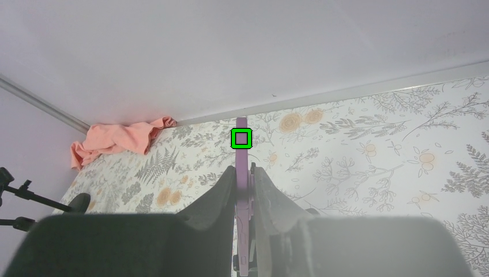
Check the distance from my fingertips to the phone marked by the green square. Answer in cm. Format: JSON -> {"answer_cm": 2.2}
